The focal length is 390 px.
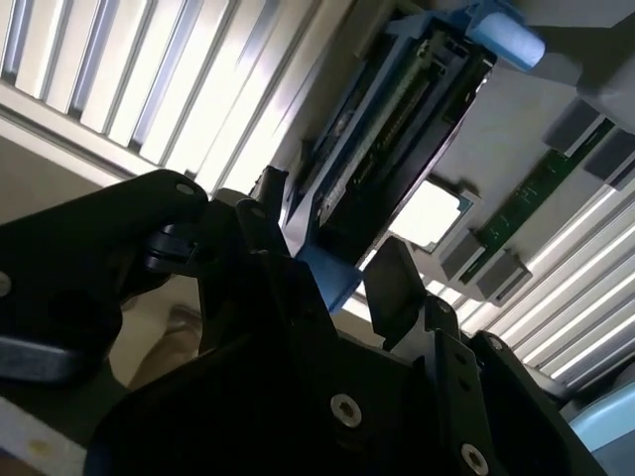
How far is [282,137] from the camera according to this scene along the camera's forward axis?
10.08 inches

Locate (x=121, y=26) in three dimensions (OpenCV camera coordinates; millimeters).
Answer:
(-113, -122, 227)

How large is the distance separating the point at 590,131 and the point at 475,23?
0.616ft

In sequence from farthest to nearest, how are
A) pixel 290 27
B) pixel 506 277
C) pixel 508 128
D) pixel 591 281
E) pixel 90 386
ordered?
1. pixel 591 281
2. pixel 506 277
3. pixel 508 128
4. pixel 290 27
5. pixel 90 386

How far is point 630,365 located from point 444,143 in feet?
1.25

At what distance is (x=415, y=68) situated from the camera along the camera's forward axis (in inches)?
4.02

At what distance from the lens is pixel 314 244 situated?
120mm

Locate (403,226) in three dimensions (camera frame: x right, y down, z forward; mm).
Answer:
(60, -6, 269)

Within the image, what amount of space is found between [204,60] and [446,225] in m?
0.19

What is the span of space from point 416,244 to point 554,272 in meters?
0.12

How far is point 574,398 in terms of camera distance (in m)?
0.39

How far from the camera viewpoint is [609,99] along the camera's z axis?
0.11 metres

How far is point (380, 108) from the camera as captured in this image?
11.5 cm

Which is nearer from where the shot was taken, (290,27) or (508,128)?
(290,27)

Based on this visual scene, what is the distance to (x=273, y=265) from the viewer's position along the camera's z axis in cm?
9.3

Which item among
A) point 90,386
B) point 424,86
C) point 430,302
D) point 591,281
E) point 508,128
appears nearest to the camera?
point 90,386

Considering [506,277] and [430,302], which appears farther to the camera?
[506,277]

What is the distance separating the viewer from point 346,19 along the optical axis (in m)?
0.22

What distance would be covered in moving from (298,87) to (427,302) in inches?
6.75

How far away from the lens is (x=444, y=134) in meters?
0.10

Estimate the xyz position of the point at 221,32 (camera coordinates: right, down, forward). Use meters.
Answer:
(-0.055, -0.119, 0.228)

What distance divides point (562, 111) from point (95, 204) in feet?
0.86

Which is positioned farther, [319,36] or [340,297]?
[319,36]
